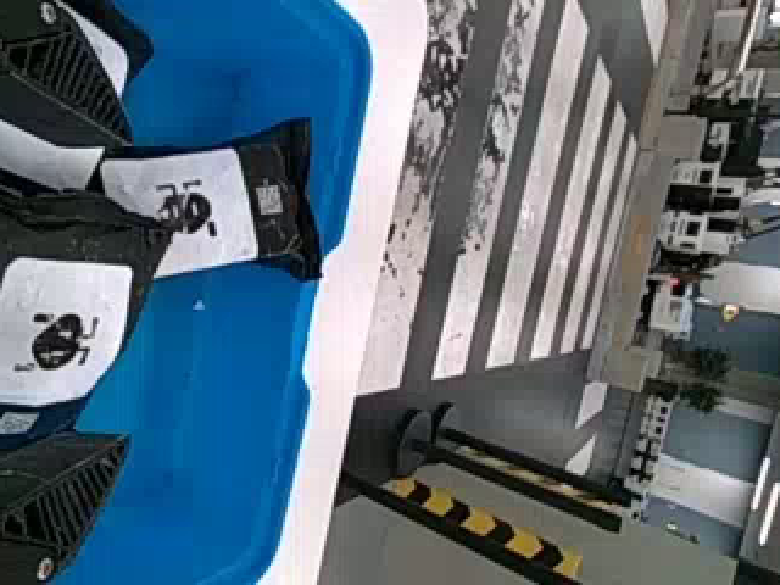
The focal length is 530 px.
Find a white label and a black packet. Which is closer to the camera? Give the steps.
White label: pixel (191, 186), depth ≈ 24.5 cm
Black packet: pixel (37, 279), depth ≈ 17.9 cm
Depths: 17.9 < 24.5
Closer: black packet
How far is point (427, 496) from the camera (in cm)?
237.3
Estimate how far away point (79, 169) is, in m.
0.210
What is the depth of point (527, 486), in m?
2.126
